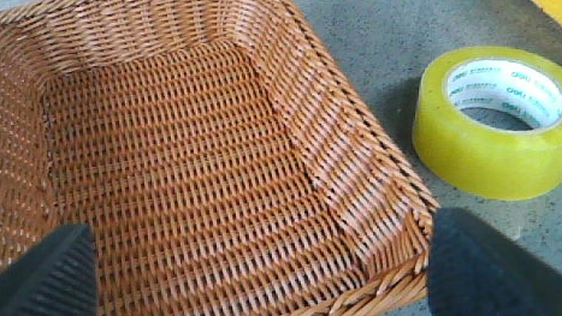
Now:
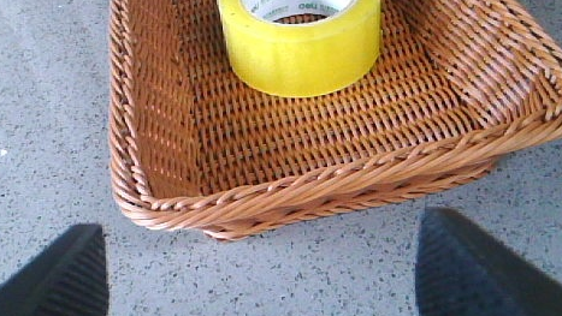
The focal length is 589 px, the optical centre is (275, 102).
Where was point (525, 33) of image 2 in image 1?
[394, 169]
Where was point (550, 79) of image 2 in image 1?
[418, 222]
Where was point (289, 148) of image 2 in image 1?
[165, 293]
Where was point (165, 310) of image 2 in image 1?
out of view
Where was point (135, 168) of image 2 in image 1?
out of view
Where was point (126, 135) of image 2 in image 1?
out of view
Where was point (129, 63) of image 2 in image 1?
out of view
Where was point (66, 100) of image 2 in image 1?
out of view
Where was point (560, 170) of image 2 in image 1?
hidden
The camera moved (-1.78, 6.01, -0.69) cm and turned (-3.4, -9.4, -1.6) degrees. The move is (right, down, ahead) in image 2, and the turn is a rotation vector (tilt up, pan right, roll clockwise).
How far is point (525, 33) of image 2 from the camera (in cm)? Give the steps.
Match in image 1: (394, 169)
Lens distortion: small
Without the rotation = (394, 169) rotated by (3.4, 9.4, 1.6) degrees = (497, 141)
Disparity in y = 141 - 33 = 108 px
Pixels from centre = 141 - 102 = 39 px
Depth = (focal length * move down - pixels from centre * move ahead) / disparity = (589 * 6.01 - 39 * (-0.69)) / 108 = (3539.89 - (-26.91)) / 108 = 3566.8 / 108 = 33.0 cm
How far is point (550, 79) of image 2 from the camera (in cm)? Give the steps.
Match in image 1: (418, 222)
Lens distortion: small
Without the rotation = (418, 222) rotated by (3.4, 9.4, 1.6) degrees = (520, 197)
Disparity in y = 197 - 79 = 118 px
Pixels from centre = 197 - 102 = 95 px
Depth = (focal length * move down - pixels from centre * move ahead) / disparity = (589 * 6.01 - 95 * (-0.69)) / 118 = (3539.89 - (-65.55)) / 118 = 3605.44 / 118 = 30.6 cm
